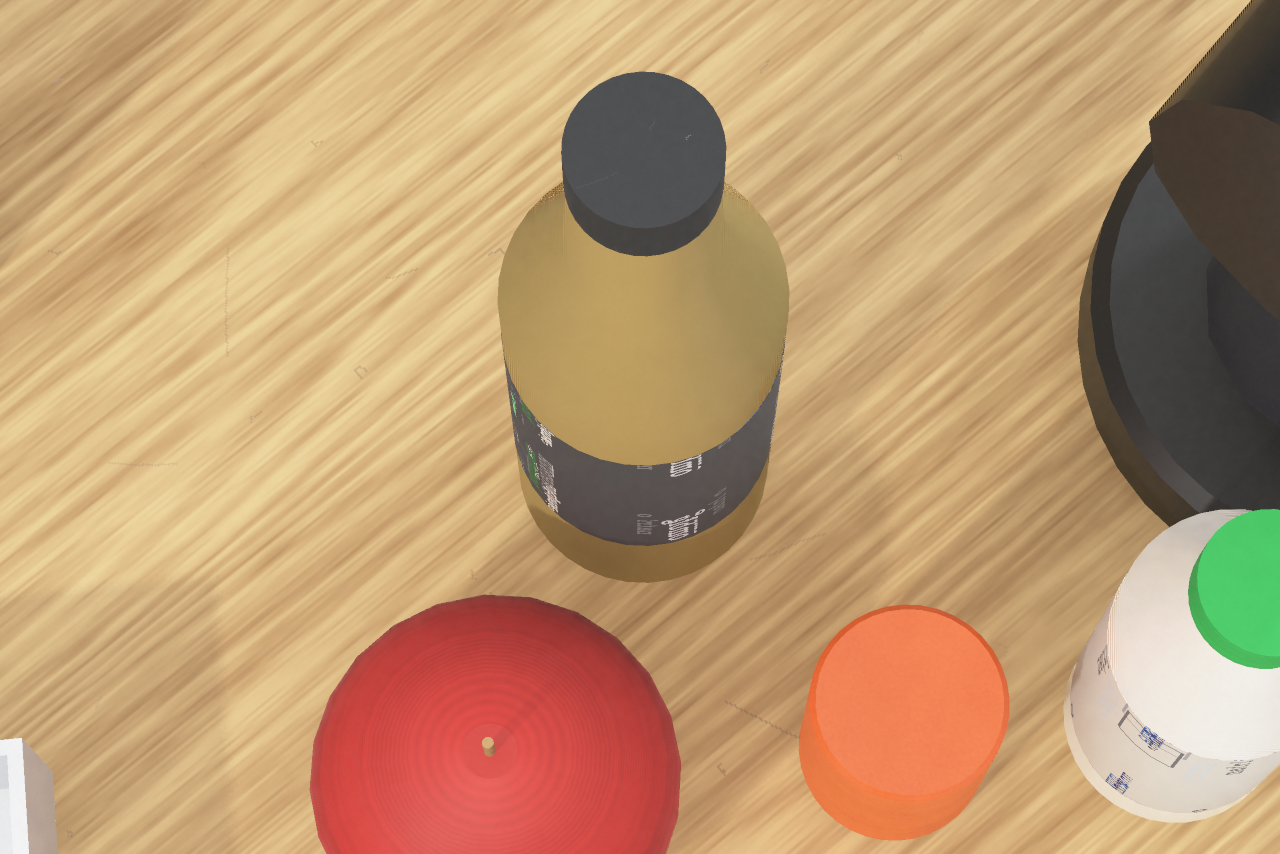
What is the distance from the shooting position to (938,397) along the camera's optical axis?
35.87 inches

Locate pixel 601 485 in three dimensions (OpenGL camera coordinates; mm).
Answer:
(-8, -13, -810)

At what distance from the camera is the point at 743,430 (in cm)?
79.4

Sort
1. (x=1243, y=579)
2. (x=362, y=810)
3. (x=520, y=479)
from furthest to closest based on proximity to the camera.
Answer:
(x=520, y=479) → (x=362, y=810) → (x=1243, y=579)

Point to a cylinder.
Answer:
(902, 721)

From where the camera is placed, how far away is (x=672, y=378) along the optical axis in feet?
2.460

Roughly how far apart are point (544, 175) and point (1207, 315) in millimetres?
166

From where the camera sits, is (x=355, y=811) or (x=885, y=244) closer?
(x=355, y=811)

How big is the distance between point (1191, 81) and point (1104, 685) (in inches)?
6.24

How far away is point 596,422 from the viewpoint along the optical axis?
764 millimetres

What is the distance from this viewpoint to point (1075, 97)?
0.931m

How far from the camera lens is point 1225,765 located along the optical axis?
0.807 m

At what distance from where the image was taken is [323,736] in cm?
83.5

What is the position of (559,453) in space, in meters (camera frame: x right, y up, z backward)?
(-0.017, -0.006, -0.802)

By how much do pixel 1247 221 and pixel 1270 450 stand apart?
146mm

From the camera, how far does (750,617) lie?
897 millimetres

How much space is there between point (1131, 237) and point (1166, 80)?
2.53 inches

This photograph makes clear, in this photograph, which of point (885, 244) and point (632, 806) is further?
point (885, 244)
